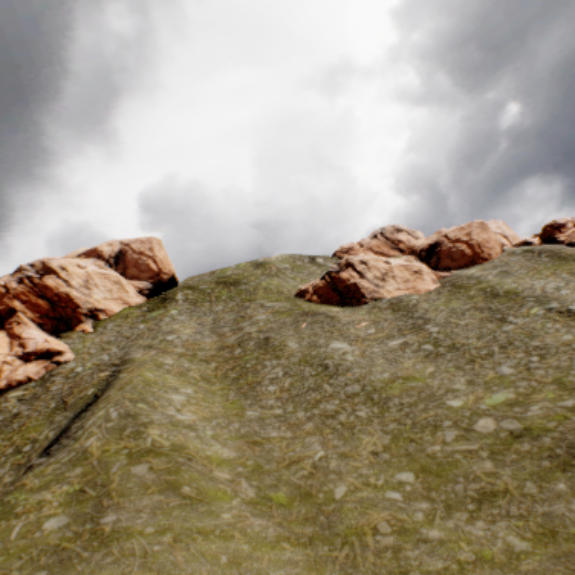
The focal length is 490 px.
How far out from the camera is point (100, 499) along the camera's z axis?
2509 cm

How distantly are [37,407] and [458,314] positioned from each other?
135 ft

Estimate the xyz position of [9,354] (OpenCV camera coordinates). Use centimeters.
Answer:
(-3125, 788, 5930)

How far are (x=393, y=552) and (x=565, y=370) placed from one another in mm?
16318

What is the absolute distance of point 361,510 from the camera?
74.6ft

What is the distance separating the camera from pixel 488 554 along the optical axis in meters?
18.1

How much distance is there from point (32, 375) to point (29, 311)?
1130cm

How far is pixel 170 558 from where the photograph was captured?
20058mm

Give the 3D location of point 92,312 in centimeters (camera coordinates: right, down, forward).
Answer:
(-2535, 364, 6786)

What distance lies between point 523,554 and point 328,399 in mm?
18069

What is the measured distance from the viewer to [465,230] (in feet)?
193

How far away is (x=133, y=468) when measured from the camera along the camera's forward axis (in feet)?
89.3

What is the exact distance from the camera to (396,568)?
736 inches

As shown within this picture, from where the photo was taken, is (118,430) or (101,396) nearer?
(118,430)

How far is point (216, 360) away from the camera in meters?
48.0

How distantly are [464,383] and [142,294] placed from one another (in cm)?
5402

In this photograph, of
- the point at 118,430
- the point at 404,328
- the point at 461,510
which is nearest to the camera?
the point at 461,510

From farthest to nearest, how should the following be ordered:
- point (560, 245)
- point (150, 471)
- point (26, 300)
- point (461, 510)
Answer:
point (26, 300) > point (560, 245) > point (150, 471) > point (461, 510)

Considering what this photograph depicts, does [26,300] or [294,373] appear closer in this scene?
[294,373]

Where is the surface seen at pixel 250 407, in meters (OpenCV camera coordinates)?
(-2.62, 9.04, 36.40)

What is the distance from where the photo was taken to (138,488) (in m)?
25.6

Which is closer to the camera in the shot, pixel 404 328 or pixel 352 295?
pixel 404 328

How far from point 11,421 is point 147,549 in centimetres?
3479
